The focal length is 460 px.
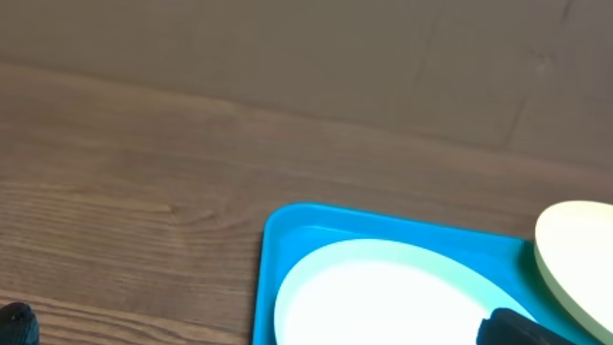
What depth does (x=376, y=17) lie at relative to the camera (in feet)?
1.845

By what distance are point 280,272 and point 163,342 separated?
0.103 m

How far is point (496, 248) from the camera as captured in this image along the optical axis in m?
0.428

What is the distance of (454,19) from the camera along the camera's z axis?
22.33 inches

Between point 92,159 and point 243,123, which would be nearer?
point 92,159

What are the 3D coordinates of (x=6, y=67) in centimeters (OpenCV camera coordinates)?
(-39.2, -13.8, 56.0)

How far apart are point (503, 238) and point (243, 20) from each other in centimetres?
37.6

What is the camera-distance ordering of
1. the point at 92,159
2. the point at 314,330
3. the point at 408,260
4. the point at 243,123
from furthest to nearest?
the point at 243,123 > the point at 92,159 > the point at 408,260 > the point at 314,330

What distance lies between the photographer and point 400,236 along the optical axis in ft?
1.360

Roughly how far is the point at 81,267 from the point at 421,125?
0.472 metres

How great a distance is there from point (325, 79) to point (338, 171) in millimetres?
154

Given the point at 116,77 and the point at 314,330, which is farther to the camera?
the point at 116,77

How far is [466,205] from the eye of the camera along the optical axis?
1.628ft

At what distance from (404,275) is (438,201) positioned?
0.149m

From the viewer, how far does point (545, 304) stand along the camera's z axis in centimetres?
38.2

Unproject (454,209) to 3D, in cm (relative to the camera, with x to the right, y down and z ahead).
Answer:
(14.8, 3.8, 48.2)

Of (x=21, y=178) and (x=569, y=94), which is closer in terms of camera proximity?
(x=21, y=178)

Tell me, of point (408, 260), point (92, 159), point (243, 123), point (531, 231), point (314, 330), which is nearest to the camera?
point (314, 330)

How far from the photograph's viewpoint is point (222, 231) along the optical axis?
0.375m

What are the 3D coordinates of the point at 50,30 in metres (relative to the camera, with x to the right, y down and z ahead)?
(-0.331, -0.184, 0.558)

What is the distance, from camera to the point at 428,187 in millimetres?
512

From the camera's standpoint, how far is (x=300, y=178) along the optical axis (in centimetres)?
47.2

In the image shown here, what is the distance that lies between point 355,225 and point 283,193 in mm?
79
